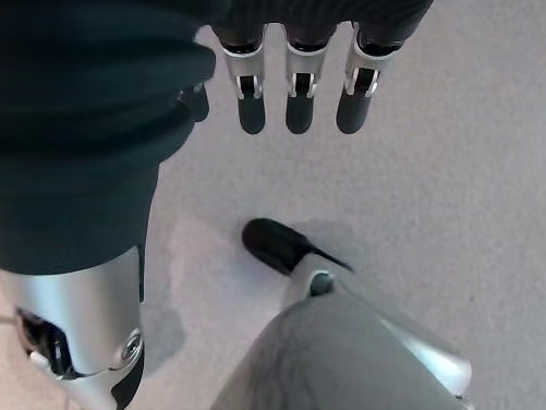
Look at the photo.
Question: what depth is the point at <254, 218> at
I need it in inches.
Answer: 23.7 inches

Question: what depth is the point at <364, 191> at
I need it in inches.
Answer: 23.4 inches

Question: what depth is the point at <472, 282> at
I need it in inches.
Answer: 22.3 inches

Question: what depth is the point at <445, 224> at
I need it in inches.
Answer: 22.8 inches

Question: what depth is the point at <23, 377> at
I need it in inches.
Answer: 22.2 inches

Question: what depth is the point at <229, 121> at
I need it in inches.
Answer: 24.5 inches

